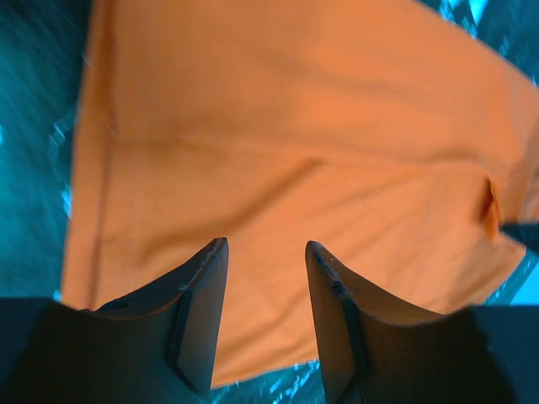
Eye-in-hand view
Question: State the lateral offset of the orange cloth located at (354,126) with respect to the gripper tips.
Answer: 60 mm right

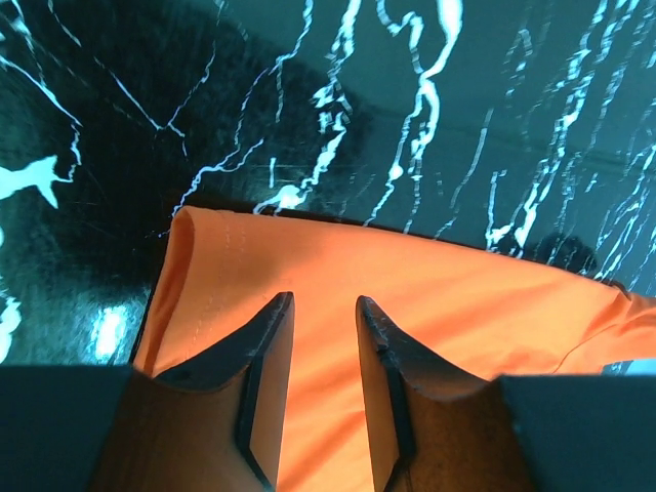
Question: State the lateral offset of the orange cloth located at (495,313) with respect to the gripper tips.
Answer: 120 mm right

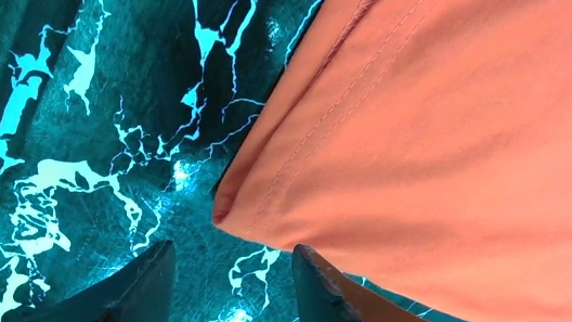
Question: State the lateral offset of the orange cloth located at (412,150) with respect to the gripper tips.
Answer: 70 mm right

